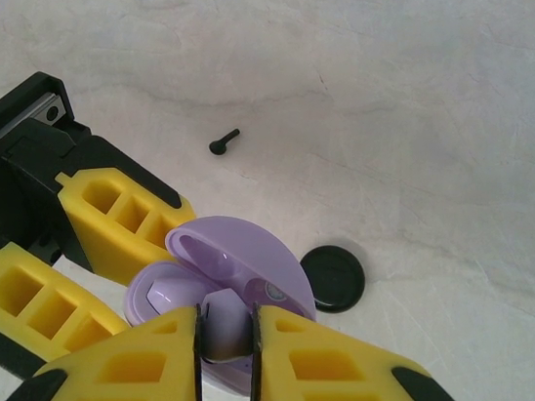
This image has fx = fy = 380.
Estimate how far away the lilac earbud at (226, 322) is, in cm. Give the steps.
True size ≈ 1.6 cm
Edges: (226, 289), (226, 361)
Apparent size = 361 - 289 = 72 px
Distance = focal length × true size / apparent size = 380 × 1.6 / 72 = 8.4 cm
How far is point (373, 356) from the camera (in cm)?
6.5
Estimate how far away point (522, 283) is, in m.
0.258
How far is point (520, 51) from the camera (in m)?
0.309
